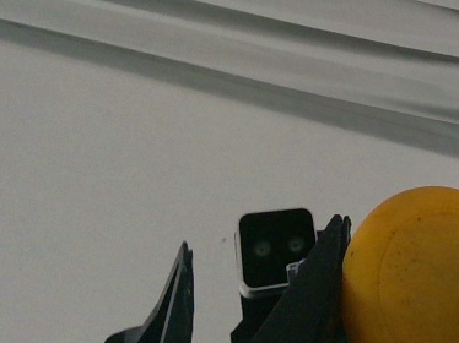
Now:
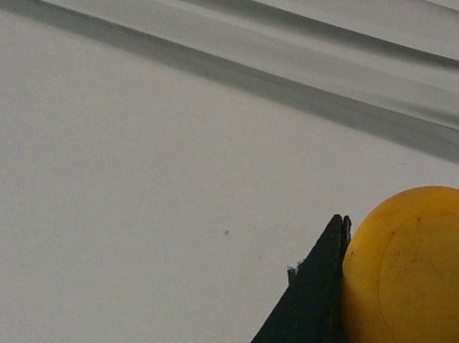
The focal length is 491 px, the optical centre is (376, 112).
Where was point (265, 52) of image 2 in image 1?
[251, 57]
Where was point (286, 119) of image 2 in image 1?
[277, 123]
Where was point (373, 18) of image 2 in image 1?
[352, 17]
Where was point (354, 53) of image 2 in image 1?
[337, 52]
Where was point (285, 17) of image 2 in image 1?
[266, 22]
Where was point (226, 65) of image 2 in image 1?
[214, 73]
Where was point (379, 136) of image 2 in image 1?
[370, 133]
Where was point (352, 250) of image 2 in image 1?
on the gripper
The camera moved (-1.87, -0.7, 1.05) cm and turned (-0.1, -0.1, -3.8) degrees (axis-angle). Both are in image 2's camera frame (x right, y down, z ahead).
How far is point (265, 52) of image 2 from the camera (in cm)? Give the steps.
In image 1: (251, 57)
Lens distortion: small
Corrected for the turn = (251, 57) rotated by (0.1, 0.1, 3.8) degrees = (256, 48)
Parallax in x = 256 - 265 = -9 px, too small to triangulate
Estimated depth: about 80.9 cm
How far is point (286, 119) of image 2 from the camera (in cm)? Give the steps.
In image 1: (277, 123)
Lens distortion: small
Corrected for the turn = (277, 123) rotated by (0.1, 0.1, 3.8) degrees = (277, 116)
Parallax in x = 277 - 286 = -9 px, too small to triangulate
Estimated depth: about 89.0 cm
